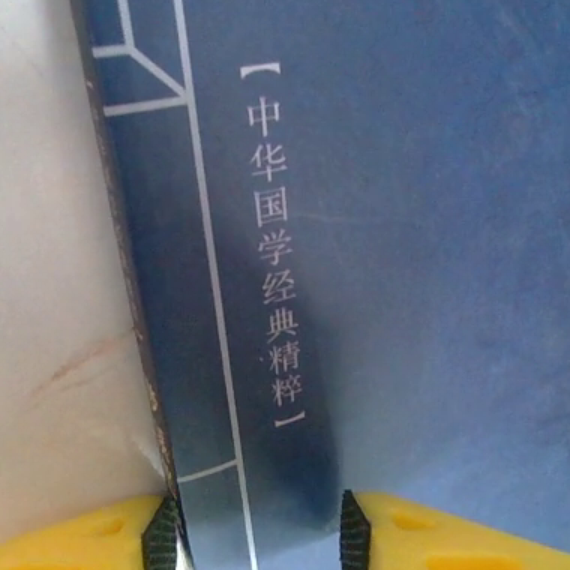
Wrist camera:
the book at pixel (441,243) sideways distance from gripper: right: 1.1 in
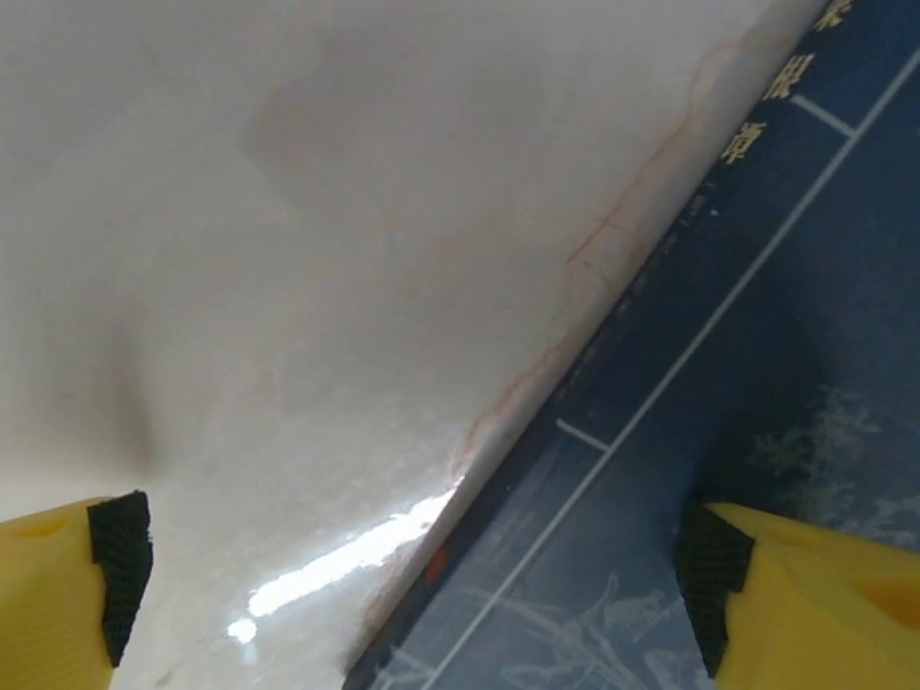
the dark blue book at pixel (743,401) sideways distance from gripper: right: 1.8 in
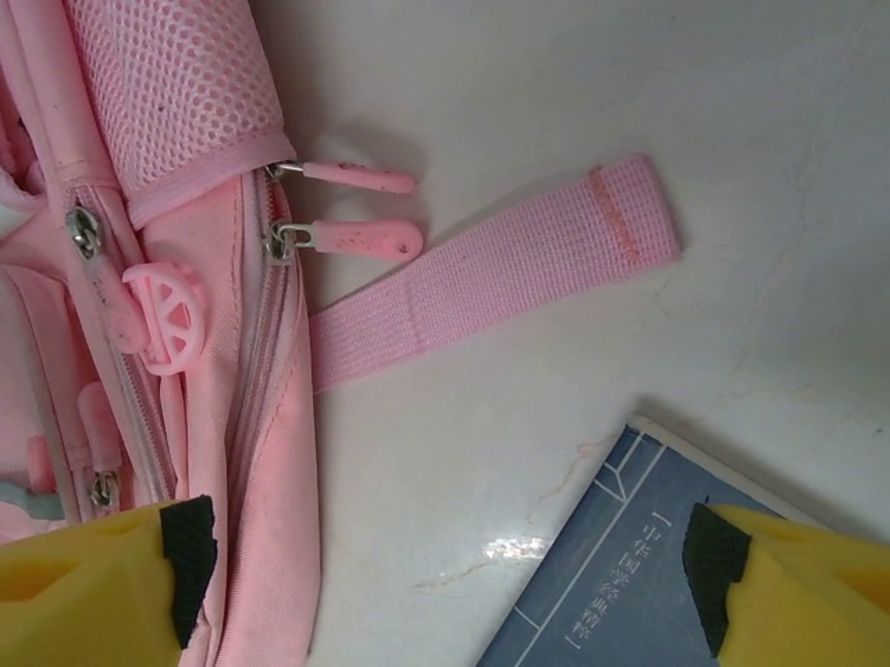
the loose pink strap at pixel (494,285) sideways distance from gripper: right: 0.5 in
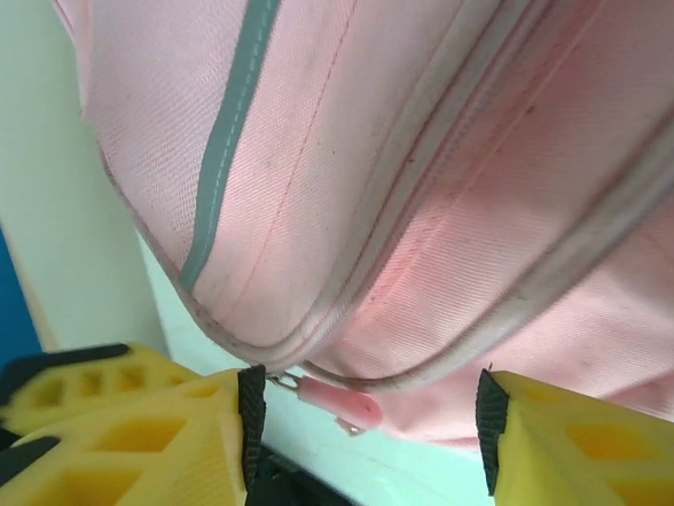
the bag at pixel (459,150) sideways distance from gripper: right: 0.8 in
